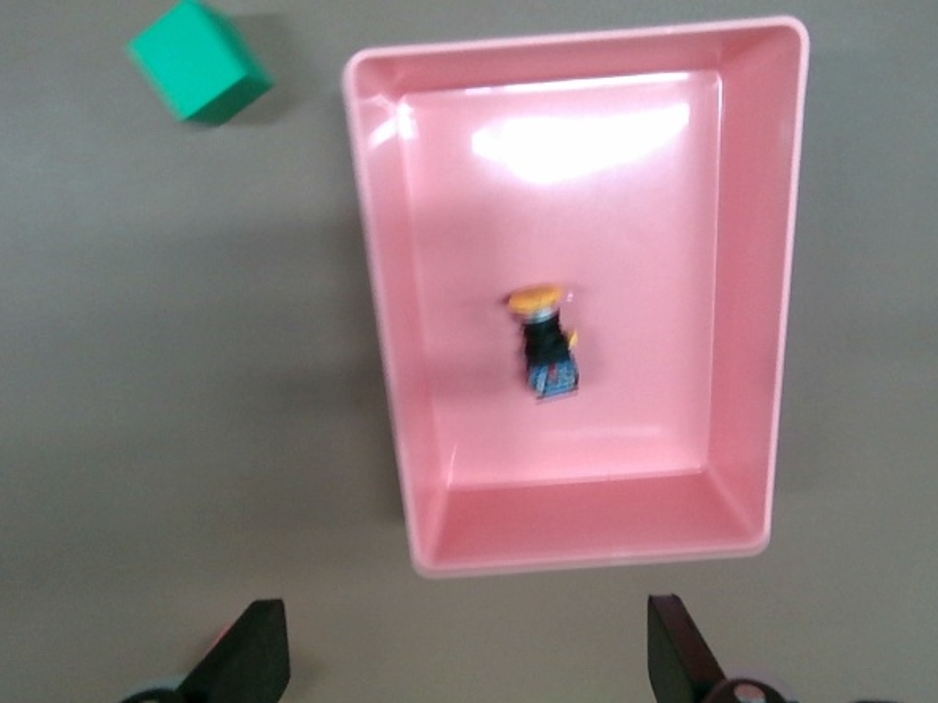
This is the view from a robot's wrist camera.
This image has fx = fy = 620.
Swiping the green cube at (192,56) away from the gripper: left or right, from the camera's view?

left

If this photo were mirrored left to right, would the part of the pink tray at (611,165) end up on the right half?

no

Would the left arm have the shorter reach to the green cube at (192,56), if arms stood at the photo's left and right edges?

yes

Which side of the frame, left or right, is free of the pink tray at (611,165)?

left

